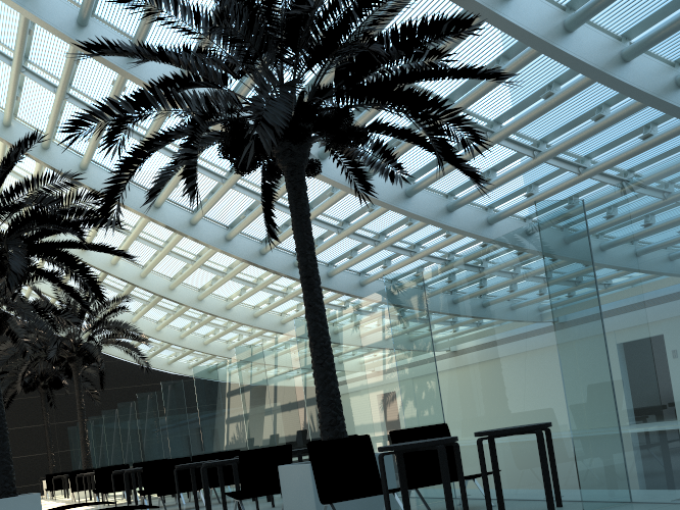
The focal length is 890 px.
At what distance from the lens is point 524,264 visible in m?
8.67

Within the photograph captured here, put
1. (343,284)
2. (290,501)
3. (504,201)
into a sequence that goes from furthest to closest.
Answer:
(343,284)
(504,201)
(290,501)

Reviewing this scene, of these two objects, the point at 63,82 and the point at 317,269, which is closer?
the point at 317,269

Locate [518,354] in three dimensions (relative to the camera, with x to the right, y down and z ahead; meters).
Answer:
(1.76, 0.99, 8.79)

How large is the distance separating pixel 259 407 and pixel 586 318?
852cm

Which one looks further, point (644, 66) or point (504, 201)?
point (504, 201)

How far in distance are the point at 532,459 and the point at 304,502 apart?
8.31 feet

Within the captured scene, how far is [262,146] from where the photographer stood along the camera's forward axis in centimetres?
876

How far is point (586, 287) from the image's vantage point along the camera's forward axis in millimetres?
7711

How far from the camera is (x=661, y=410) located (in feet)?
23.3

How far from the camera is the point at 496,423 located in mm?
9144

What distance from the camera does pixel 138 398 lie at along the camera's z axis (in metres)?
22.7

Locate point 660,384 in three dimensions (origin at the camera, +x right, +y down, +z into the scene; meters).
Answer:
(2.56, 1.03, 7.11)

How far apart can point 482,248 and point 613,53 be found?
458 cm

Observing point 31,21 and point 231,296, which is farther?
point 231,296

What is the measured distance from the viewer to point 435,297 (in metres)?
10.2

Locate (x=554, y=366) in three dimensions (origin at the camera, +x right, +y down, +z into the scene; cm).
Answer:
(201, 104, 828)

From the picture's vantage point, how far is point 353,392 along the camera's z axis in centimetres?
1220

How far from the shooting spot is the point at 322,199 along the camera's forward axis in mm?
19852

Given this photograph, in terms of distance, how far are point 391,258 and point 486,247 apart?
13.4 m

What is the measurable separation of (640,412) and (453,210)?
11.0 meters

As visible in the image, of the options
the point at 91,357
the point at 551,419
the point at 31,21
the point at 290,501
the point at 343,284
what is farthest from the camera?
the point at 91,357

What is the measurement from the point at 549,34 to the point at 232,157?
180 inches
